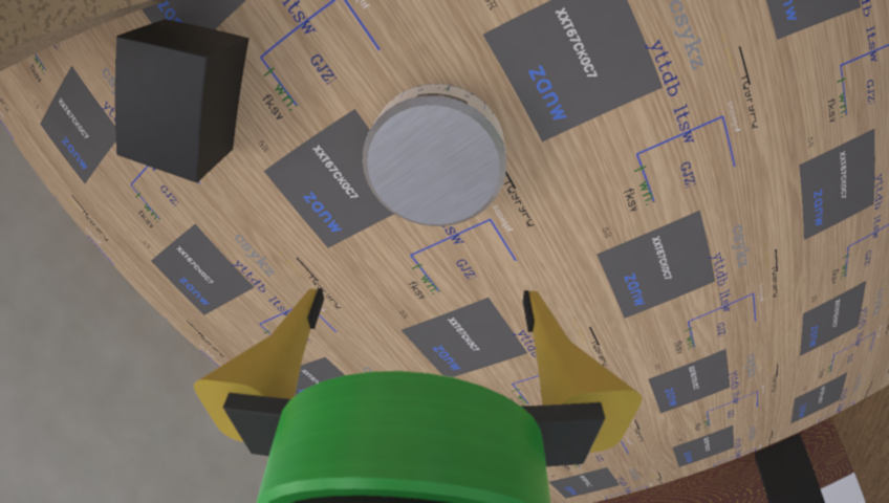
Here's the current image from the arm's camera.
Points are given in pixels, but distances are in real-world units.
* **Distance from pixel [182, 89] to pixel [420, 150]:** 144 millimeters
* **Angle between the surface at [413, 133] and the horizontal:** 0°
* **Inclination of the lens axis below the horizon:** 53°
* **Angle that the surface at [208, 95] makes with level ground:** 89°
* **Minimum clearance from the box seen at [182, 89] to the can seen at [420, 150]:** 97 millimeters
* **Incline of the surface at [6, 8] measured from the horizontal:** 90°
